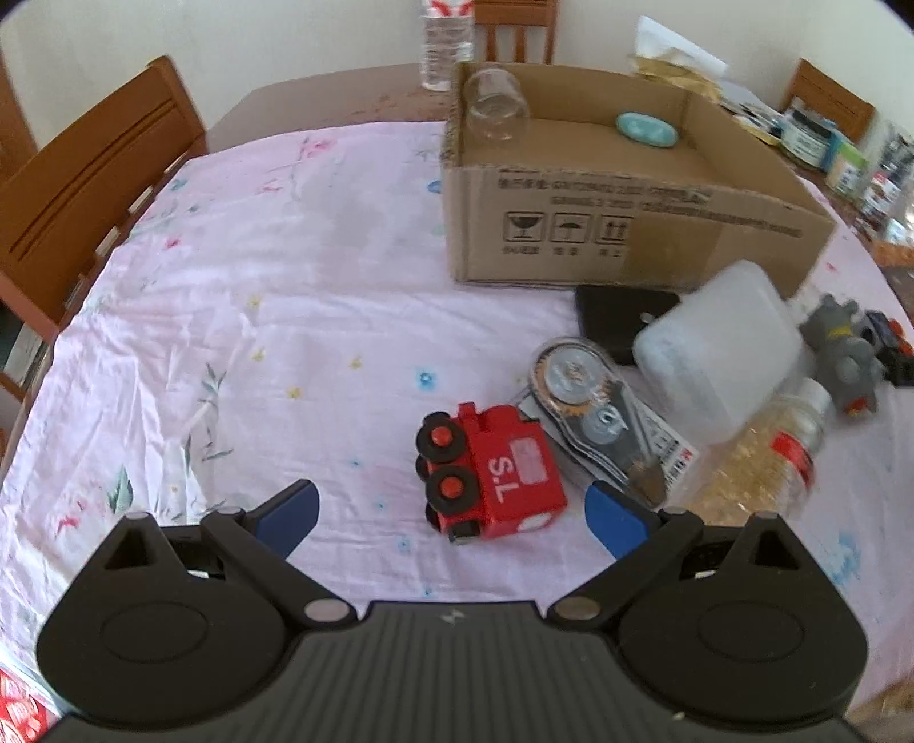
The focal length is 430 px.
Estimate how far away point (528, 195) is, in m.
0.18
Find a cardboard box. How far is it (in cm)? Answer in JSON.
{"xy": [569, 202], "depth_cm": 18.6}
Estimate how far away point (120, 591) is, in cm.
5.1
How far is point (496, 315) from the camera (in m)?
0.23
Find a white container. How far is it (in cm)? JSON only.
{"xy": [715, 357], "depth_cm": 15.5}
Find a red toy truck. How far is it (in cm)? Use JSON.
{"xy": [486, 468], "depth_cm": 15.1}
